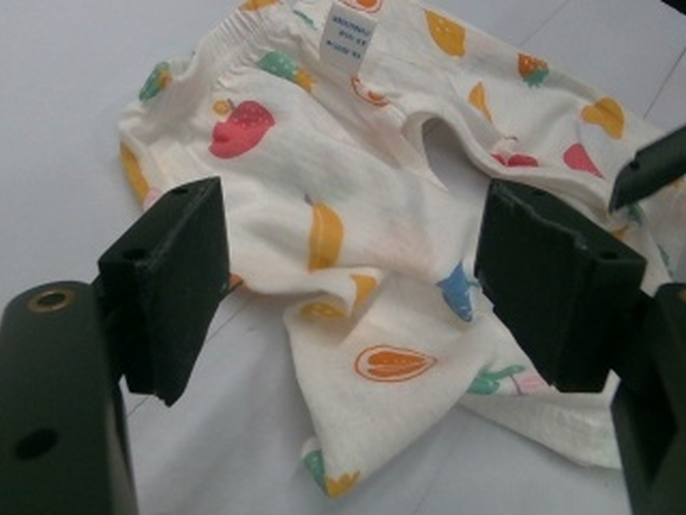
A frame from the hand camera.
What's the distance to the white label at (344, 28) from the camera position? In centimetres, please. Estimated at 20.1 centimetres.
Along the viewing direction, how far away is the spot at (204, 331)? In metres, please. Roughly 0.099 metres from the viewpoint.
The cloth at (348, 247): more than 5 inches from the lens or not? yep
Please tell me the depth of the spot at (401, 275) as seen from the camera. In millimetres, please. 182 millimetres or so.
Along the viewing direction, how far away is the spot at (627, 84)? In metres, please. Estimated at 0.326 metres.
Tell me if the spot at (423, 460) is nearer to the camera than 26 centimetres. yep
